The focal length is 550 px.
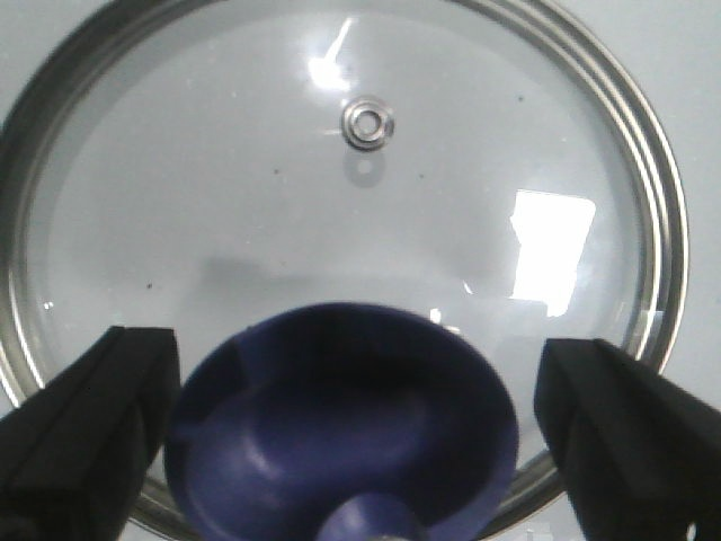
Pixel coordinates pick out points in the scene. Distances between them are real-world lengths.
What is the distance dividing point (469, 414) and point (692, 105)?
0.094 metres

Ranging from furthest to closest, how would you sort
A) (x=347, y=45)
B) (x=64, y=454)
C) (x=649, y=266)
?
(x=649, y=266), (x=347, y=45), (x=64, y=454)

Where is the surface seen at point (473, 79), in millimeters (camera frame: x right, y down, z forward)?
(26, -38, 128)

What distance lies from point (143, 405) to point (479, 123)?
9.4cm

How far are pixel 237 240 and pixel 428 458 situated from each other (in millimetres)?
70

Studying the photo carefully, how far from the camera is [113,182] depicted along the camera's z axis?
0.436 feet

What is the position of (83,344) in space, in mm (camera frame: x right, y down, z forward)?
(-74, 26, 148)

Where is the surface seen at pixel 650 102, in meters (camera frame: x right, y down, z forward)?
(0.069, -0.034, 0.133)

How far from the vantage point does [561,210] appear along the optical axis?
0.465ft

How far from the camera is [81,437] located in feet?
0.241

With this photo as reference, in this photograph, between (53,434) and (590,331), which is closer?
(53,434)

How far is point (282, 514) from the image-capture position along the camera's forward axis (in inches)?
4.02

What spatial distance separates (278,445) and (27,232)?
0.086 metres

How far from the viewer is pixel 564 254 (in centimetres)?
14.7

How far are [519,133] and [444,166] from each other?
0.019 m

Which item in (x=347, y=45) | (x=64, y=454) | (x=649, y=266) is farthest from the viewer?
(x=649, y=266)

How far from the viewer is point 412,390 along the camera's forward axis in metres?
0.097

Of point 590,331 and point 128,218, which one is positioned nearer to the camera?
point 128,218

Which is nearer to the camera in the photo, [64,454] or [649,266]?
[64,454]

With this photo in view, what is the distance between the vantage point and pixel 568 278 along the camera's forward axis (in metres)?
0.149

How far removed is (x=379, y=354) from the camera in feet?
0.309

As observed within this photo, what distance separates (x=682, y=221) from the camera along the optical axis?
13.5 cm

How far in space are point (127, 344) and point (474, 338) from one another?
0.306 ft
